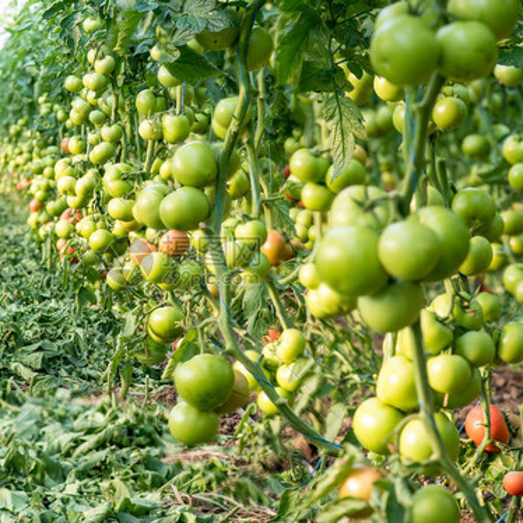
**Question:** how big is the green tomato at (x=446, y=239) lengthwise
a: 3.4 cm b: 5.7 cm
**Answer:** b

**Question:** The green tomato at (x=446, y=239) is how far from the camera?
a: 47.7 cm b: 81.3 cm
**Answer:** b

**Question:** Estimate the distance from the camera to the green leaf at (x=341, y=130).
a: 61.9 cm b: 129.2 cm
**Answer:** b

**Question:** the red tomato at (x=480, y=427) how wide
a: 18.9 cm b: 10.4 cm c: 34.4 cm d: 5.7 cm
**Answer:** d

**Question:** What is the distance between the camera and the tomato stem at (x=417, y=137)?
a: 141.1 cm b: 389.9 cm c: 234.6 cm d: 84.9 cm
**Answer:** d

